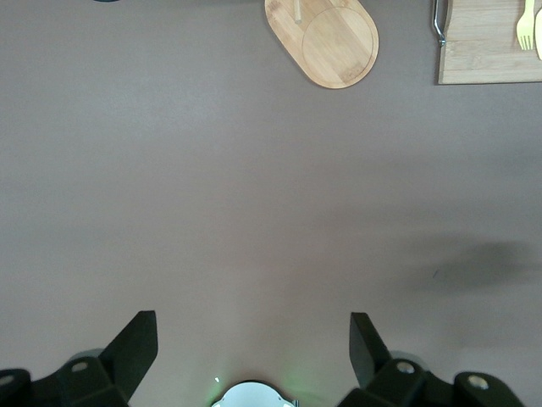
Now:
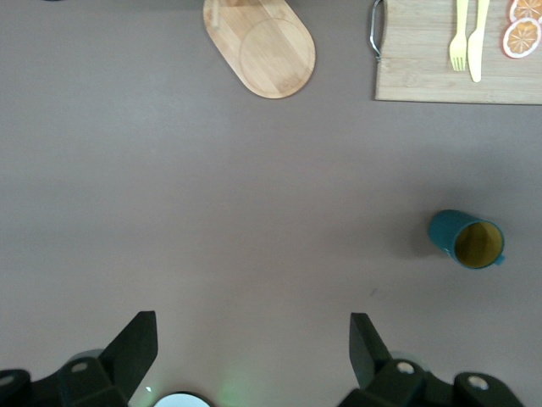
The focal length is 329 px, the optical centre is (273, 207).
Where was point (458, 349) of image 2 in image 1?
[519, 325]
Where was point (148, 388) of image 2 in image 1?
[216, 379]
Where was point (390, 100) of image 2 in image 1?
[454, 84]
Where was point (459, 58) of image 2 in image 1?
[526, 36]
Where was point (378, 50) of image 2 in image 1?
[442, 33]
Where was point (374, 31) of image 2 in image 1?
[438, 14]
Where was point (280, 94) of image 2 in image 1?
[344, 84]
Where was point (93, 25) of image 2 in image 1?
[151, 23]
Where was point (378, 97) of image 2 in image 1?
[442, 81]
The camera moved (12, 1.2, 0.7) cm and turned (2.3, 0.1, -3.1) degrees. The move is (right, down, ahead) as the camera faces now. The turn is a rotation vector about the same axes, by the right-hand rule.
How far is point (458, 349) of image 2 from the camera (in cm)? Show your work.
Same point in image 1: (519, 325)
Lens distortion: small
With the camera's turn undone = (519, 325) rotated by (-2.3, -0.1, 3.1) degrees = (515, 353)
Disparity in x = 515 - 458 = 57 px
Pixels from centre = 515 - 273 = 242 px
Depth = (focal length * move right - pixels from centre * move ahead) / disparity = (329 * 12 - 242 * 0.7) / 57 = (3948 - 169.4) / 57 = 3778.6 / 57 = 66.3 cm
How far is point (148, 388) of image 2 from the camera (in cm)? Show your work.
Same point in image 1: (216, 379)
Lens distortion: small
With the camera's turn undone = (216, 379) rotated by (-2.3, -0.1, 3.1) degrees = (204, 393)
Disparity in x = 204 - 148 = 56 px
Pixels from centre = 204 - 273 = -69 px
Depth = (focal length * move right - pixels from centre * move ahead) / disparity = (329 * 12 - (-69) * 0.7) / 56 = (3948 - (-48.3)) / 56 = 3996.3 / 56 = 71.4 cm
